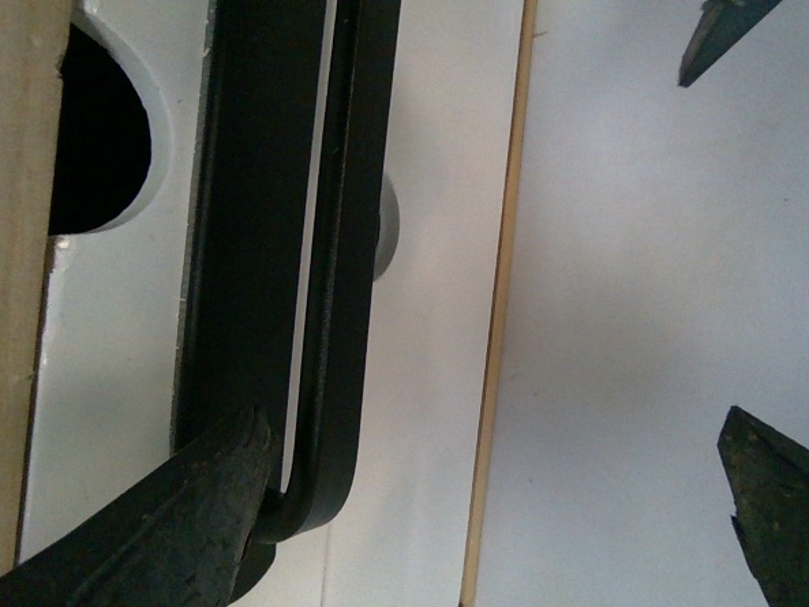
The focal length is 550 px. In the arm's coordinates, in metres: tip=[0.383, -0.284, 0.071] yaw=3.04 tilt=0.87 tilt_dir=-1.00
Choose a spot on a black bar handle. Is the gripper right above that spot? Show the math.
Black bar handle: pixel (261, 191)
Spot straight below the gripper: (672, 413)
Gap right in the image ≈ -0.041 m
Gap up in the image ≈ 0.048 m
Image right, in the arm's axes = (cos(yaw), sin(yaw)) = (cos(3.04), sin(3.04)) = (-0.995, 0.101)
Image up, in the arm's axes = (-sin(yaw), cos(yaw)) = (-0.101, -0.995)
Move = gap right × image right + gap up × image up = -0.041 × (-0.995, 0.101) + 0.048 × (-0.101, -0.995) = (0.036, -0.052) m
Target = tip + move = (0.383, -0.284) + (0.036, -0.052) = (0.419, -0.336) m
Distance to move = √(0.036² + (-0.052)²) = 0.063 m
Lined up (within 0.02 m)? 0.063 ≥ 0.02, so no
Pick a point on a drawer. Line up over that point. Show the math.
Drawer: pixel (424, 259)
Spot straight below the gripper: (672, 413)
Gap right in the image ≈ -0.064 m
Gap up in the image ≈ 0.055 m
Image right, in the arm's axes = (cos(yaw), sin(yaw)) = (cos(3.04), sin(3.04)) = (-0.995, 0.101)
Image up, in the arm's axes = (-sin(yaw), cos(yaw)) = (-0.101, -0.995)
Move = gap right × image right + gap up × image up = -0.064 × (-0.995, 0.101) + 0.055 × (-0.101, -0.995) = (0.058, -0.061) m
Target = tip + move = (0.383, -0.284) + (0.058, -0.061) = (0.441, -0.345) m
Distance to move = √(0.058² + (-0.061)²) = 0.084 m
Lined up already (within 0.02 m)? 0.084 ≥ 0.02, so no
